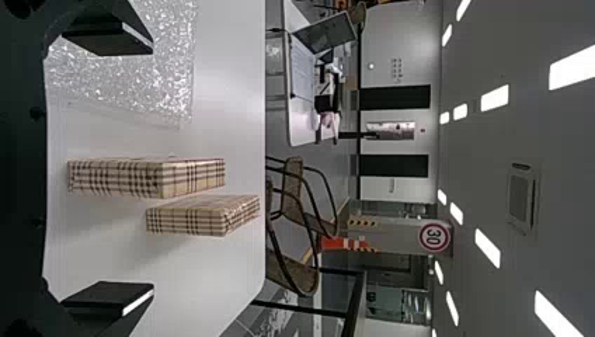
Please tell me the depth of the plaid boxes at (148, 176) as seen from the camera. No need to be exact. Write numbers in words.
twenty-five centimetres
Next: the surface at (107, 242) or the surface at (557, 308), which is closer to the camera?
the surface at (107, 242)
How far would I have to move to get from the surface at (418, 195) to the plaid boxes at (148, 176) in a straight line? No need to be exact. Write numbers in words.
one thousand eleven centimetres
Assess if the surface at (108, 204) is at a larger distance from the camera than the surface at (129, 193). (Y/N)
Y
